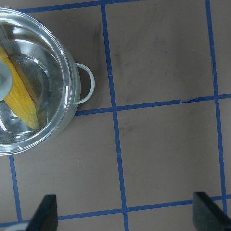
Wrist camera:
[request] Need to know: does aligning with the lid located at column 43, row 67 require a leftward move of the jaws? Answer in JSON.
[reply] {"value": true}
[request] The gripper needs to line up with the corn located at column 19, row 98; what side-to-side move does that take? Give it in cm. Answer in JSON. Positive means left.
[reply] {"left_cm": 17.0}
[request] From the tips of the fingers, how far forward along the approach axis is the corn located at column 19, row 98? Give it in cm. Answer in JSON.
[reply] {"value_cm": 25.0}
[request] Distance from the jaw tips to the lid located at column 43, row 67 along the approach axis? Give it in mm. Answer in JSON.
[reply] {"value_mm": 276}
